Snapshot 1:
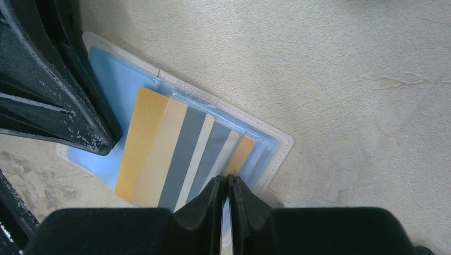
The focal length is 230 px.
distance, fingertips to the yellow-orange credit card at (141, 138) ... 6.5 centimeters
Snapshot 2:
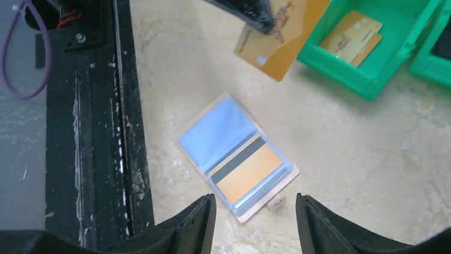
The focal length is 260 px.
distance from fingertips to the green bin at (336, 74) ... 25.9 centimeters
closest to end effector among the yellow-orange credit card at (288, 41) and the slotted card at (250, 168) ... The yellow-orange credit card
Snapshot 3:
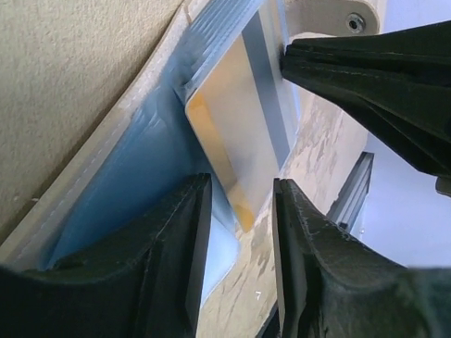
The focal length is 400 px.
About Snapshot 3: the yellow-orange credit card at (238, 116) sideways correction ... Left: 0.1 centimeters
